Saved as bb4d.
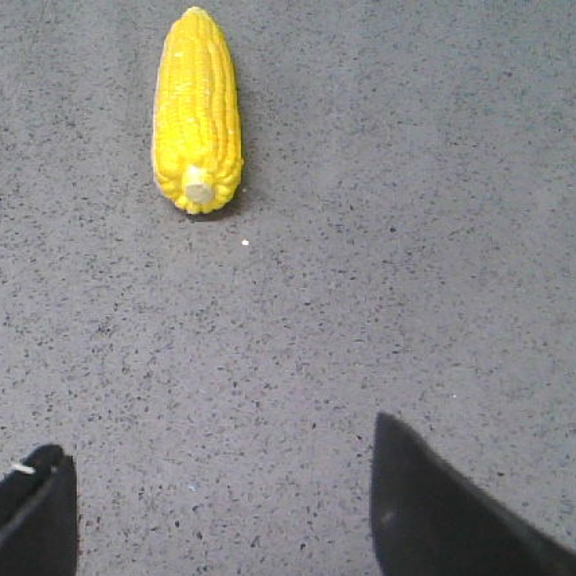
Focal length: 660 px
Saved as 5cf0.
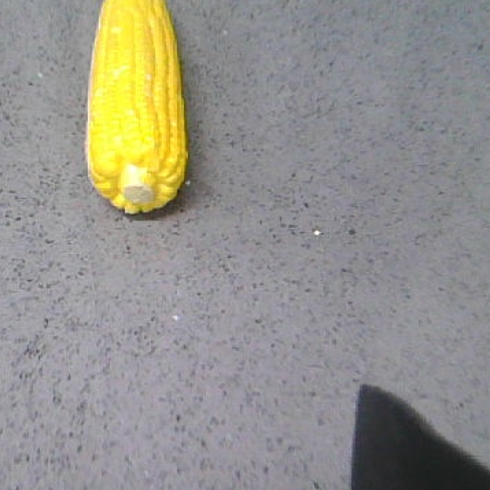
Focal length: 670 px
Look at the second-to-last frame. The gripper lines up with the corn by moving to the left.
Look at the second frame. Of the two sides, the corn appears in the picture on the left.
